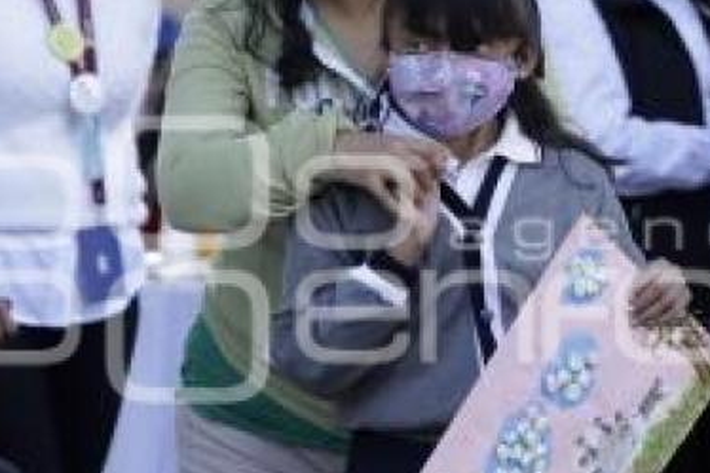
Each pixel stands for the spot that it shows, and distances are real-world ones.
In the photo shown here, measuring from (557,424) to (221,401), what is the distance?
1.09 m

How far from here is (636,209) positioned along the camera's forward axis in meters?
15.5

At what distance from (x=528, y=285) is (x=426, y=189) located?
0.25 metres

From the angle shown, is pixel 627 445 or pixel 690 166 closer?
pixel 627 445

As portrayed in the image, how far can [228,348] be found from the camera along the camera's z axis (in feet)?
38.3

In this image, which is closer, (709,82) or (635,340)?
(635,340)

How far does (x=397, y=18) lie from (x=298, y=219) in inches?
12.7

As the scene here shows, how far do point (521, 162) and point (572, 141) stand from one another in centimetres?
19

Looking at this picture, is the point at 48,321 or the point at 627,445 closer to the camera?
the point at 627,445

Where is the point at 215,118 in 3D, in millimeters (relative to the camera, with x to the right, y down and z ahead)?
(-206, -174, 11420)

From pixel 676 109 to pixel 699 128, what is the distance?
81 mm

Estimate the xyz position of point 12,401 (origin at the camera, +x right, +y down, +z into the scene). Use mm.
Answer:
(-637, 307, 14404)

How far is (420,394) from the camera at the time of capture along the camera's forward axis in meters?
10.9

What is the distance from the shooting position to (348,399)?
36.4 feet

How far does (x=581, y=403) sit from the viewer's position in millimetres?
10753

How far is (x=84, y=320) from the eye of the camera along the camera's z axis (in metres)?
14.6

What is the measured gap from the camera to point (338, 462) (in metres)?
11.7

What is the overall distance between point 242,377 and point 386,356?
0.78 metres

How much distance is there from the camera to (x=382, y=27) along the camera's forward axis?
449 inches

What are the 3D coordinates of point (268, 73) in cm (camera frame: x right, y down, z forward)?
(-13, -24, 1160)

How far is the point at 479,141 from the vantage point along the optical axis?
440 inches
